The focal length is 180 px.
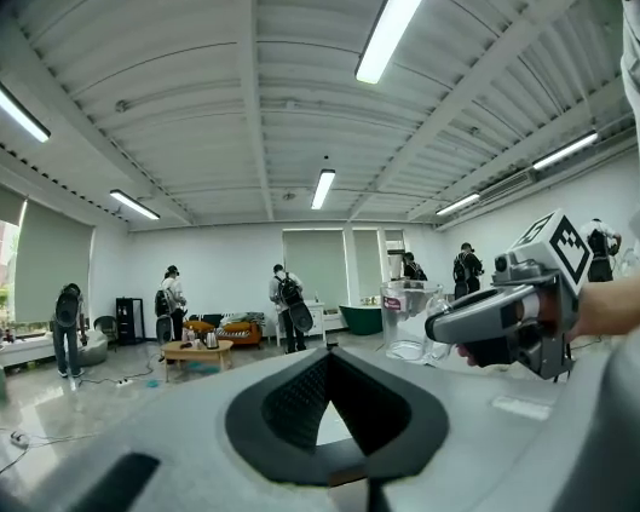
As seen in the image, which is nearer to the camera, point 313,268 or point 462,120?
point 462,120

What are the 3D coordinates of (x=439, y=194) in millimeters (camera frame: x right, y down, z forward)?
(2686, -1408, 3551)

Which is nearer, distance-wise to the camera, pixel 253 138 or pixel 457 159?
pixel 253 138

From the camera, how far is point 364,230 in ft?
15.99

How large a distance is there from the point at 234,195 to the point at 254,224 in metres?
1.14

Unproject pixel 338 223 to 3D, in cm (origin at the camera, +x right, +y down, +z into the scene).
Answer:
(47.6, -86.6, 474.3)

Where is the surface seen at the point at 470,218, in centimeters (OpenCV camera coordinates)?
(388.1, -99.6, 387.3)

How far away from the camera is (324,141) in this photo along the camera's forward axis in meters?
2.10

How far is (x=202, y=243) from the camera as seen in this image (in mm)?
3916

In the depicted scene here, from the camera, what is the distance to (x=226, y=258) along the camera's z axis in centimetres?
399.6

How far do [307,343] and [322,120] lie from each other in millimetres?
3665

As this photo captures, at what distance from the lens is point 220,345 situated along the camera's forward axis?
2.07 m

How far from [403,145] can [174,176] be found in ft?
11.19

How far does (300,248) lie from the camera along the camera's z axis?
14.706 feet

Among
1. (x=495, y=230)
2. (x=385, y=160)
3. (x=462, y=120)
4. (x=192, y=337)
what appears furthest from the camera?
(x=495, y=230)

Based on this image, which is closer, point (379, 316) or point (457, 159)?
point (457, 159)

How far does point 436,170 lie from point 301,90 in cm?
259.3

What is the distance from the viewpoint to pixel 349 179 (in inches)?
119.80

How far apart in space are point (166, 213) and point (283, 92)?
11.944 ft

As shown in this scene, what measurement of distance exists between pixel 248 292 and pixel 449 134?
468.0cm

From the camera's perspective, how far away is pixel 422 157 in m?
2.43

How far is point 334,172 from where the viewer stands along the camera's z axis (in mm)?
2269

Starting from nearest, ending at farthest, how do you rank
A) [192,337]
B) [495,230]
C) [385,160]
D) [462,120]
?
[462,120]
[192,337]
[385,160]
[495,230]
